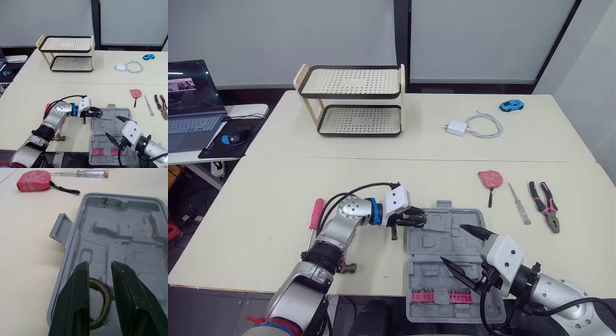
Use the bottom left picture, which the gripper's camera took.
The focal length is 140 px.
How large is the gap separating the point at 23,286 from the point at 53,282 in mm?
29

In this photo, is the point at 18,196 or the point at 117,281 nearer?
the point at 117,281

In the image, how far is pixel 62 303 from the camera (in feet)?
0.204

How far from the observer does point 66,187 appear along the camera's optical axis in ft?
0.895

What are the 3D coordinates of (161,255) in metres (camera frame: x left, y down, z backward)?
(-0.090, 0.004, -0.155)

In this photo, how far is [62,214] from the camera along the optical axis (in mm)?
157

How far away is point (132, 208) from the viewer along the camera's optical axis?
211mm

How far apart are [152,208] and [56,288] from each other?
0.184 m

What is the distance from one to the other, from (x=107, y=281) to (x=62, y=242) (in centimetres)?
6.0

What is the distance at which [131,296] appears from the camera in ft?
0.201

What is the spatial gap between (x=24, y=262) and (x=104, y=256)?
90mm

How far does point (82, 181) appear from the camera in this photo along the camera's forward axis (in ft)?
0.947

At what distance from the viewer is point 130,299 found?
0.061m

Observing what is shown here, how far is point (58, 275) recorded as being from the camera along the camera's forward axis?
0.406 ft

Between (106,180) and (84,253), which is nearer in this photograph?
(84,253)

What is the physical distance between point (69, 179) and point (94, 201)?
0.119 meters

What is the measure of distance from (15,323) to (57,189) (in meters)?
0.238

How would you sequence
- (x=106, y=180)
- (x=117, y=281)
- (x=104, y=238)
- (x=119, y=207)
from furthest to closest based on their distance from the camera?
(x=106, y=180)
(x=119, y=207)
(x=104, y=238)
(x=117, y=281)

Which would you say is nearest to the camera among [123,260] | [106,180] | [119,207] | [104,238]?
[123,260]

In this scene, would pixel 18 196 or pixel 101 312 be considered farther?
pixel 18 196

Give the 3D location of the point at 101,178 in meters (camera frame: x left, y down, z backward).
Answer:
(-0.038, -0.163, -0.301)

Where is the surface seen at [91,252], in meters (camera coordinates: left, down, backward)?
(-0.009, 0.000, -0.156)

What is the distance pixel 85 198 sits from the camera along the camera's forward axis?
0.210 m
